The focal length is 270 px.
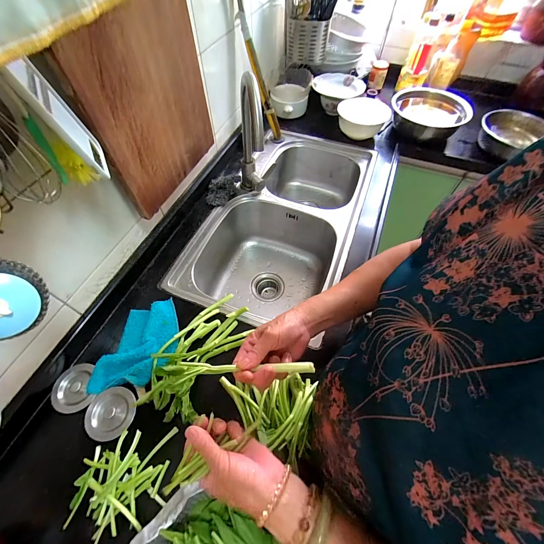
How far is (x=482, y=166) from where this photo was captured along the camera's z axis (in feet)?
3.409

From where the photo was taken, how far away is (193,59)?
57.5 cm

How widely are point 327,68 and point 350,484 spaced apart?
4.783 ft

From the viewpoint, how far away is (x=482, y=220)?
22.0cm

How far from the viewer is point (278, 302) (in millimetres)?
890

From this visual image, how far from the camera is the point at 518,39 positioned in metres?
1.165

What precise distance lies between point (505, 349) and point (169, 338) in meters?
0.563

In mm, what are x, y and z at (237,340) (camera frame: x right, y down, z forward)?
(-75, 147, 580)

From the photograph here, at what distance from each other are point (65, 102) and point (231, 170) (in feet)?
2.029

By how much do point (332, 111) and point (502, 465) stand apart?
1.308 metres

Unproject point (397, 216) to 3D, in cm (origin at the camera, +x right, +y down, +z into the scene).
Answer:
(58.4, -25.9, 126.2)

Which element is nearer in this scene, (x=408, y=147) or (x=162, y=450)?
(x=162, y=450)

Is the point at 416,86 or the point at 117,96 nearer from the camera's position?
the point at 117,96

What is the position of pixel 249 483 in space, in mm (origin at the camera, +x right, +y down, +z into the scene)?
(-25, 234, 299)

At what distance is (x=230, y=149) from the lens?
960 mm

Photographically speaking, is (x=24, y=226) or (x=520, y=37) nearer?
(x=24, y=226)

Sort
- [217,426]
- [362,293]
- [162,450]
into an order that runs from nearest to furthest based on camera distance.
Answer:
[217,426], [362,293], [162,450]

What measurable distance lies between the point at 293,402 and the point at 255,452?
0.181 meters

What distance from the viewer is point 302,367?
0.359 m

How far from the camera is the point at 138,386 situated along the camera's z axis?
0.529 m

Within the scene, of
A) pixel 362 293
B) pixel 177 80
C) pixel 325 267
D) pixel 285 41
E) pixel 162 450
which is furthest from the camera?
pixel 285 41

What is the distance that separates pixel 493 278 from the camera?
185 millimetres

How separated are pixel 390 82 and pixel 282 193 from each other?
2.579 feet
